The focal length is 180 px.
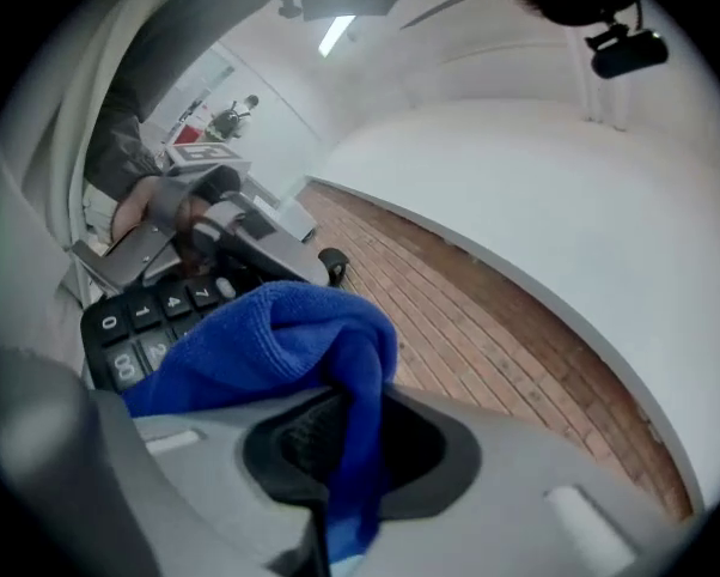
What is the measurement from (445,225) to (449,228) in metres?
0.023

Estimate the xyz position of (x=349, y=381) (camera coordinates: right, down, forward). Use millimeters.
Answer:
(-6, 50, 92)

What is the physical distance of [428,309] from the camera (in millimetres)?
717

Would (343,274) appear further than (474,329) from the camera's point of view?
Yes

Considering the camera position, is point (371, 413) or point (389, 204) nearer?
point (371, 413)

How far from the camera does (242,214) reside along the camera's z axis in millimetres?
117

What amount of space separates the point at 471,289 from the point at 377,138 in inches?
86.47

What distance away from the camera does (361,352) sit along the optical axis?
3.78 inches

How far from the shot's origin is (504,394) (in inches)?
16.51

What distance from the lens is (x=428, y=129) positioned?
4.007 feet

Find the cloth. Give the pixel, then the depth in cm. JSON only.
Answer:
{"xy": [284, 341], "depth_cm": 8.5}

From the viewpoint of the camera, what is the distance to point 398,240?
101.2 centimetres

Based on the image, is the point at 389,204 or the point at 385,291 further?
the point at 389,204

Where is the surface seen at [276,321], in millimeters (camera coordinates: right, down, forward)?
(-42, 17, 88)

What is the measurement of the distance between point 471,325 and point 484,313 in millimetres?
66

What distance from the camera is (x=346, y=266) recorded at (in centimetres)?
118.8

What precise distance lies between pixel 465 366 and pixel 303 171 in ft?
12.764

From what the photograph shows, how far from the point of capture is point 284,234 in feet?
0.425
